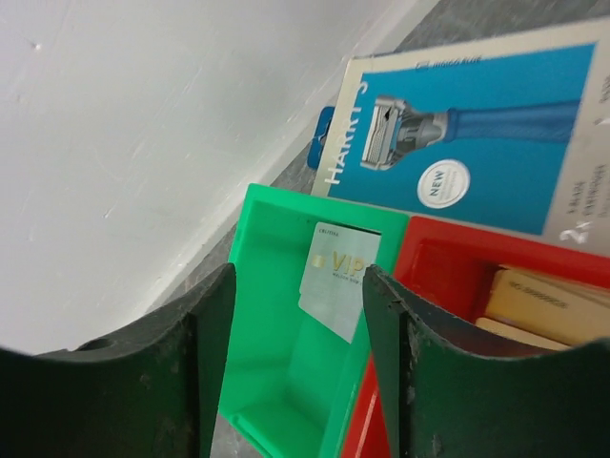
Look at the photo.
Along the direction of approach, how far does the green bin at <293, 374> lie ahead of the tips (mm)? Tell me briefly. Something like 15 mm.
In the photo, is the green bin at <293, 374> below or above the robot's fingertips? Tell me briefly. The green bin at <293, 374> appears below the robot's fingertips in the photo.
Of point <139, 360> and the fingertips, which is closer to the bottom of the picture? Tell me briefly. Point <139, 360> is closer to the bottom edge than the fingertips.
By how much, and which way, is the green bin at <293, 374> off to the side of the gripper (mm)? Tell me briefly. 6 mm to the left, roughly.
